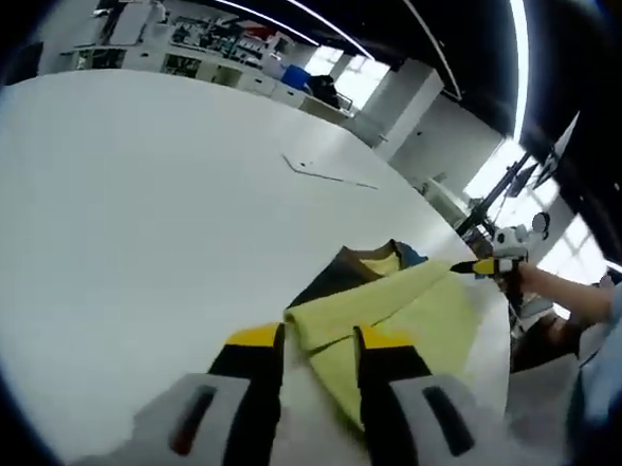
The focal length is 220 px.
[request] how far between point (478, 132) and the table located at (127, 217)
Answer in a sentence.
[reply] The vector from point (478, 132) to the table located at (127, 217) has a length of 5.391 metres.
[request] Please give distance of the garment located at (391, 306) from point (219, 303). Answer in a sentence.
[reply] Taking depth into account, the garment located at (391, 306) and point (219, 303) are 0.179 metres apart.
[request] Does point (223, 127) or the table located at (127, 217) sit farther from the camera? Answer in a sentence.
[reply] Between point (223, 127) and the table located at (127, 217), the one lying at greater depth is point (223, 127).
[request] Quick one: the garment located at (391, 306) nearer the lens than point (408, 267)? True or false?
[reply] true
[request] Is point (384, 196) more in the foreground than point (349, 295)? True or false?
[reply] false
